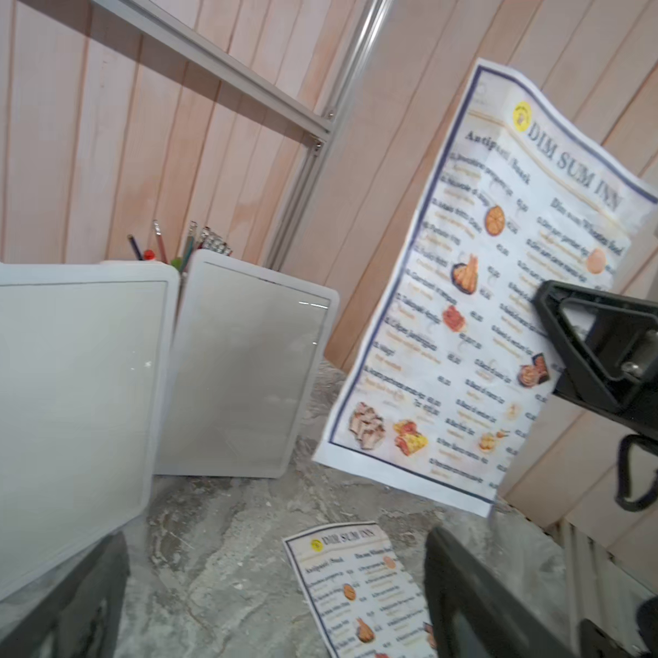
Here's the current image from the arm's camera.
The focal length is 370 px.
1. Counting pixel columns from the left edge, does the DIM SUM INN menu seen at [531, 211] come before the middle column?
No.
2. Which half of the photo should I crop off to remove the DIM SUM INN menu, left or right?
Right.
